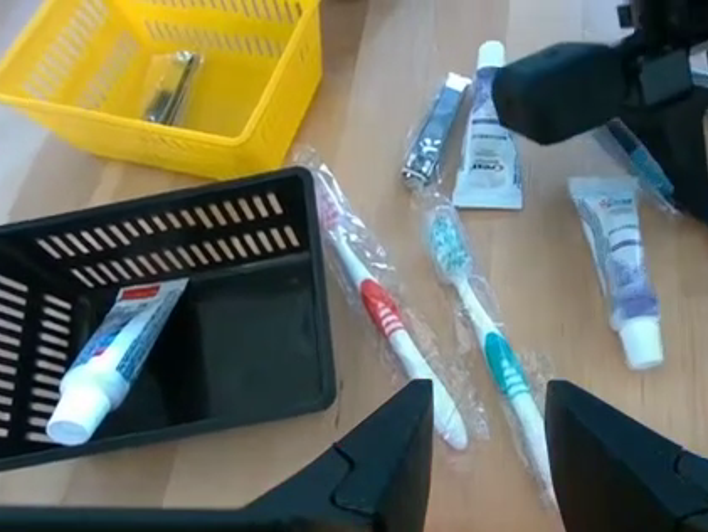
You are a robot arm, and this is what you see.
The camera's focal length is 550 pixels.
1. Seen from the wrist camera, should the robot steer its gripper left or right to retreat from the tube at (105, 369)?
Right
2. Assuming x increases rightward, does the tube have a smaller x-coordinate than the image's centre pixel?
Yes
